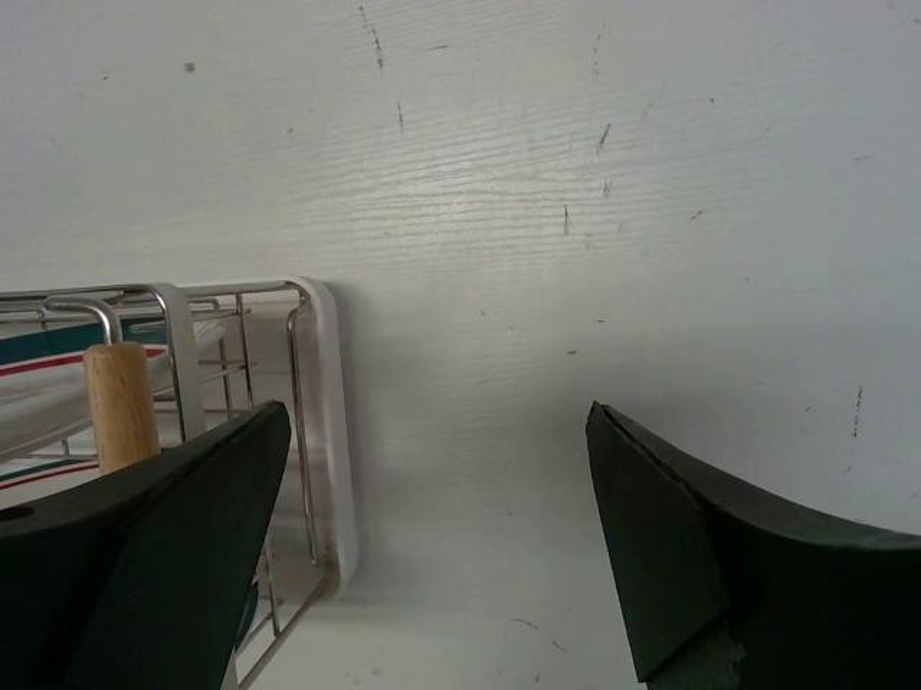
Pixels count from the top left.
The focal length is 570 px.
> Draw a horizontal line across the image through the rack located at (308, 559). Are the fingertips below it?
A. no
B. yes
A.
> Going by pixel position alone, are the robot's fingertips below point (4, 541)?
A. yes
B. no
B.
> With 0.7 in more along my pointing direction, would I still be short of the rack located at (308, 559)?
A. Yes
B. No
A.
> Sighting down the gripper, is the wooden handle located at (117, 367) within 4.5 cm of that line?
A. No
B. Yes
A.
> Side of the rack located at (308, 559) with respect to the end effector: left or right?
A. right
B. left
B.
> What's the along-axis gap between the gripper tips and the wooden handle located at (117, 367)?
6 mm
